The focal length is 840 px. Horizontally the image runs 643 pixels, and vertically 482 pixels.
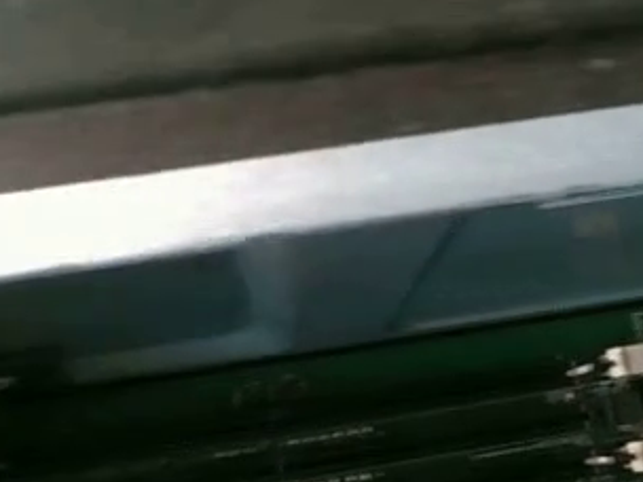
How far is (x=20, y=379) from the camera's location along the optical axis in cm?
18.1

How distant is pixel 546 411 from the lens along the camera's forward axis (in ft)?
0.629

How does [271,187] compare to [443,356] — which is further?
[443,356]

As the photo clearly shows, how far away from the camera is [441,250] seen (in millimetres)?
121

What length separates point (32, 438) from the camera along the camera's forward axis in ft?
0.625

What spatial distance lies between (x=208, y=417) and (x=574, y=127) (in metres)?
0.154

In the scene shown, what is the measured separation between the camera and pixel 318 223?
0.051 m

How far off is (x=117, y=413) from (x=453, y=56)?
15.8cm

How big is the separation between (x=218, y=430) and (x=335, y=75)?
0.493 ft

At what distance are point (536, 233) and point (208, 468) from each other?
10.2cm

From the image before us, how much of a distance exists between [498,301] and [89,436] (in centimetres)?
9.6

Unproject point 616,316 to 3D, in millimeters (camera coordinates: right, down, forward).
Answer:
(72, 18, 200)

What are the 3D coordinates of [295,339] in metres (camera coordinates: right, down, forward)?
(-0.006, 0.021, 0.182)

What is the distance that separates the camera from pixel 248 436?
190 mm

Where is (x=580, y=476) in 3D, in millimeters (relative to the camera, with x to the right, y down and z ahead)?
(59, 54, 188)

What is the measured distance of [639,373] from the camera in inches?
7.15

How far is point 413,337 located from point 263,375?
3.6cm

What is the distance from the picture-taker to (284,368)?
0.641ft

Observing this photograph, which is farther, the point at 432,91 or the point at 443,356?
the point at 443,356

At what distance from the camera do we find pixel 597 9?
5.3 centimetres

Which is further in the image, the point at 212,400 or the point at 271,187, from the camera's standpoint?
the point at 212,400
